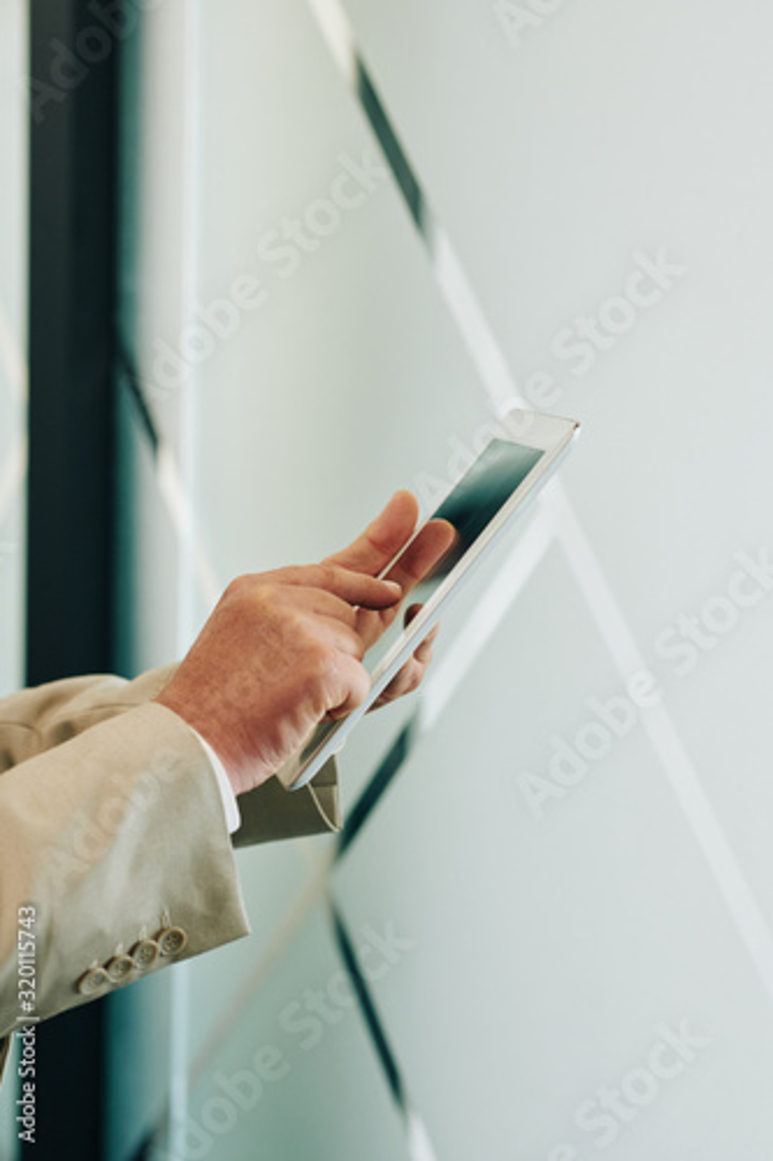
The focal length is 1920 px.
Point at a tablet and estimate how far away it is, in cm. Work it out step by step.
Location: (474, 542)
Edge pixels: (293, 788), (548, 416)
Size in the image = √((548 − 293)² + (788 − 416)²) = 451 px
Real size ≈ 23.0 cm
Depth = focal length × real size / size in the image = 1920 × 23.0 / 451 = 97.9 cm
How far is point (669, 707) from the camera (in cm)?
114.3
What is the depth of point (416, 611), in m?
0.982
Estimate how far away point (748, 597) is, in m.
1.104
